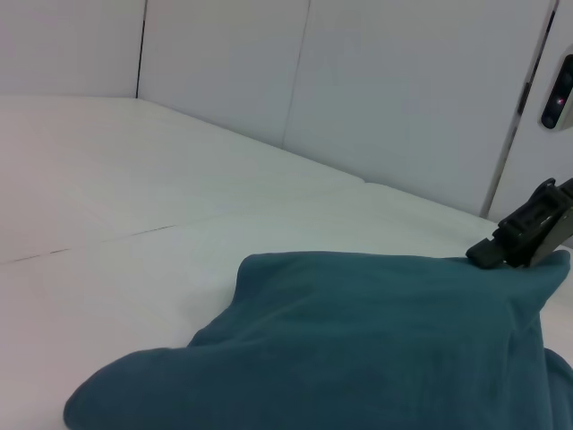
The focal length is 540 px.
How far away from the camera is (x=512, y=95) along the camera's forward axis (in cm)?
78.6

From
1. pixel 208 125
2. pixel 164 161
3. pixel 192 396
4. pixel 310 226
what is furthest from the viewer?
pixel 208 125

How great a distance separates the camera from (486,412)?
0.856 ft

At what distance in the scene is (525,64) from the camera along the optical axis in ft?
2.527

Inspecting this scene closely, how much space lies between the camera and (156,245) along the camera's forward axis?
0.503 m

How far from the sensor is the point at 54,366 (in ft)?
1.032

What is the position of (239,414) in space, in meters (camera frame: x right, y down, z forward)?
(-0.019, 0.089, 0.249)

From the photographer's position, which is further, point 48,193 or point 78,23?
point 78,23

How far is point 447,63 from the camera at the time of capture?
2.720ft

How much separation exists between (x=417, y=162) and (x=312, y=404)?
69.0 centimetres

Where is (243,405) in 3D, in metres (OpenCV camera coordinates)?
(-0.017, 0.086, 0.252)

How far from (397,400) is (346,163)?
0.729 meters

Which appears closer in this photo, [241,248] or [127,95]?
[241,248]

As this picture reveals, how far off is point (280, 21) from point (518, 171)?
0.479m

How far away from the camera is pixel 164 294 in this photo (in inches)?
16.50

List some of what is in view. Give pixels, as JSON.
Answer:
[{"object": "blue shirt", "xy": [359, 348]}]

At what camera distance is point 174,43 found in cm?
110.9

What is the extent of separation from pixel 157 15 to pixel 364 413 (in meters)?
1.047
